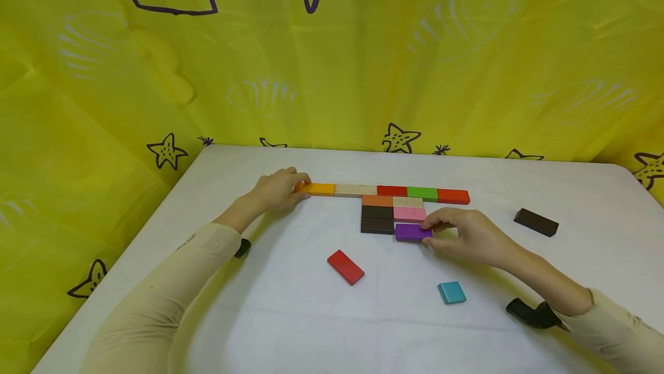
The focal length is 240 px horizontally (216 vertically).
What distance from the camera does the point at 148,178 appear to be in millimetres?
554

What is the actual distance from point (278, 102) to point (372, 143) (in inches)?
9.51

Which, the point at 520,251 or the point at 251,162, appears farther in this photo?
the point at 251,162

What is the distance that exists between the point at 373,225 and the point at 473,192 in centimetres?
22.2

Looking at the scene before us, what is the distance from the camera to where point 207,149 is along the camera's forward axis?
65.8cm

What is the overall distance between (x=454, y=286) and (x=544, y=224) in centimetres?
22.3

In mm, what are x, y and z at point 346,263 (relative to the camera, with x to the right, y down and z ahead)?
(32, 144, 417)

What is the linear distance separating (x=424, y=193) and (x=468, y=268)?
0.168 metres

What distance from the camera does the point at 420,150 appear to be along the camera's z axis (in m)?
0.588

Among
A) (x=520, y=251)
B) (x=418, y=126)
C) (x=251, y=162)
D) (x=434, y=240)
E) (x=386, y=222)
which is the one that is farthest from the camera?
(x=251, y=162)

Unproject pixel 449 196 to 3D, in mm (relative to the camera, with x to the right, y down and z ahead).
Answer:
(243, 21, 492)

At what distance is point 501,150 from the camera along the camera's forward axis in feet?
1.819

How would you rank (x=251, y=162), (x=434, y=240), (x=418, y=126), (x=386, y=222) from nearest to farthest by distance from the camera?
(x=434, y=240), (x=386, y=222), (x=418, y=126), (x=251, y=162)

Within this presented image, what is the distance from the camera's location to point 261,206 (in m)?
0.415

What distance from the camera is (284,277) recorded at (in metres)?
0.414

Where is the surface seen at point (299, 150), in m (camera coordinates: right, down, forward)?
(-0.075, -0.106, 0.640)

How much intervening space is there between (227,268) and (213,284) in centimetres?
3.4

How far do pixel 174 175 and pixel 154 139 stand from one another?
4.21 inches

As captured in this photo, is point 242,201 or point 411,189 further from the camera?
point 411,189

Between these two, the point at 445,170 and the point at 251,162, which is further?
the point at 251,162

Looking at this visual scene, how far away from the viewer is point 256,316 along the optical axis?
1.240 ft

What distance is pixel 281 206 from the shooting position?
45.0 centimetres

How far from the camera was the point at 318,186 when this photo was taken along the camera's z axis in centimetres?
53.1
